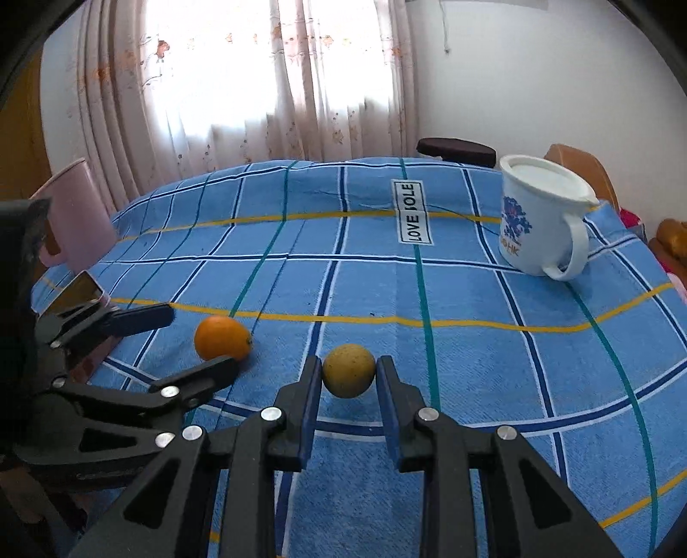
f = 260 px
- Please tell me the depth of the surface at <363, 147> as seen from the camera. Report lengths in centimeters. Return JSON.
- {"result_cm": 173.2}
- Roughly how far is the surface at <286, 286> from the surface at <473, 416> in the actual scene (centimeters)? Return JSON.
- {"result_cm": 17.3}
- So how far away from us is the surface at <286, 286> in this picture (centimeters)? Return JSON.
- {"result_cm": 22.1}
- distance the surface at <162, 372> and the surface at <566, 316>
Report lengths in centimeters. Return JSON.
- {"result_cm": 33.0}
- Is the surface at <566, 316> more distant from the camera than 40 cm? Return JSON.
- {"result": false}
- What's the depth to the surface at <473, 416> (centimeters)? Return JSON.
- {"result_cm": 12.3}
